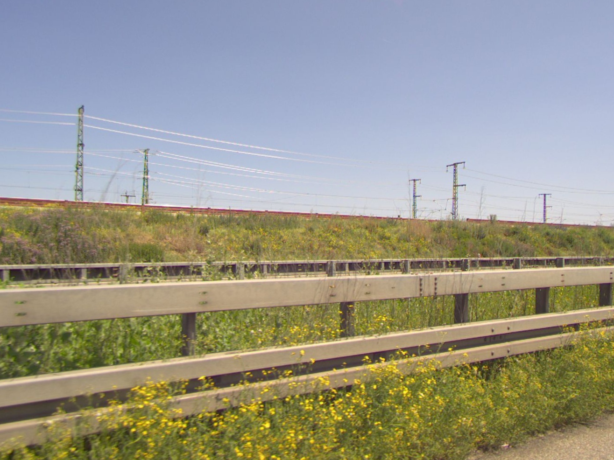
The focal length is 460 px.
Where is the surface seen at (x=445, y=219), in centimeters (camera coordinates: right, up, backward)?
(1283, 98, -4309)

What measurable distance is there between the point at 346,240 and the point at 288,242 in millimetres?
4569

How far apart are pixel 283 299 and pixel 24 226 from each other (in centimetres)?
2504

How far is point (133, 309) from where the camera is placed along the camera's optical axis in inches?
105

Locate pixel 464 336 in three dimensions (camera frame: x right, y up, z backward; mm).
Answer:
(1312, -851, -3877)

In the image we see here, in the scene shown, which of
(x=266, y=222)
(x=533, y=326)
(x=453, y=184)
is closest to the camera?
(x=533, y=326)

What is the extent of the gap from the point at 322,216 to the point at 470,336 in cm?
3447

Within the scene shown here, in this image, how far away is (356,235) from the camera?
34.3 m

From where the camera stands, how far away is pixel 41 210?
1085 inches

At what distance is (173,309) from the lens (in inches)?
109

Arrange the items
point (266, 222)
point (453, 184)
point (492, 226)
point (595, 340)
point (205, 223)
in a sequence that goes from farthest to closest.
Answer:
point (453, 184)
point (492, 226)
point (266, 222)
point (205, 223)
point (595, 340)

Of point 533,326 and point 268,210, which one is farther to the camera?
point 268,210

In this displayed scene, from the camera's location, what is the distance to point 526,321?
4.33 meters

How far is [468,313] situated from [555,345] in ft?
3.09

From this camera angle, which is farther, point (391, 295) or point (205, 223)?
point (205, 223)

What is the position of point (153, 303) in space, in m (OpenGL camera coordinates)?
(-0.91, -0.42, -2.71)

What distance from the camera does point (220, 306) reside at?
116 inches

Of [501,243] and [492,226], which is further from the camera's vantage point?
[492,226]

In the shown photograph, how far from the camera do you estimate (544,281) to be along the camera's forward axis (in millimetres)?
4840

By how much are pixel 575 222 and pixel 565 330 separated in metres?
63.1

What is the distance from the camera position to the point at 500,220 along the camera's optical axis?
4606 centimetres

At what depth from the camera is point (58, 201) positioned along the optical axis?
98.2 ft

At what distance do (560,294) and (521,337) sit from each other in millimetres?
3694
